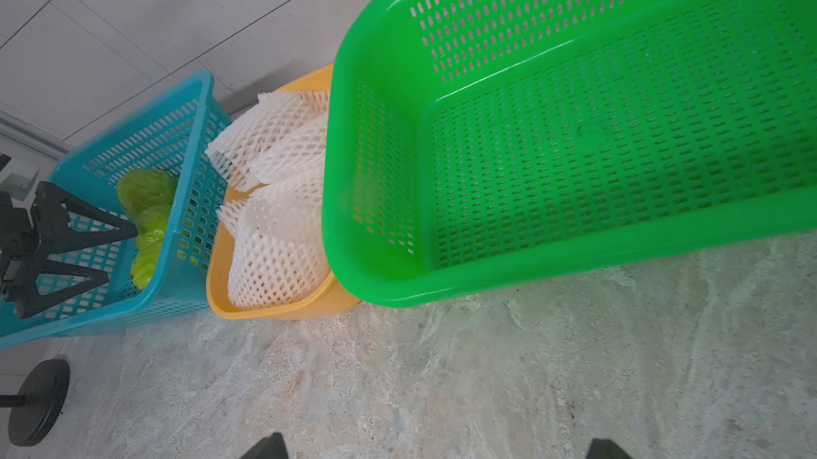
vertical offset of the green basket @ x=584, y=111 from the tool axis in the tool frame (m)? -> You'd move 0.072 m up.
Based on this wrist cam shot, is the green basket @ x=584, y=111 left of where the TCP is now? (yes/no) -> no
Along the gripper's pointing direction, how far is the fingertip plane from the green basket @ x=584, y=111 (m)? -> Around 0.244 m forward.
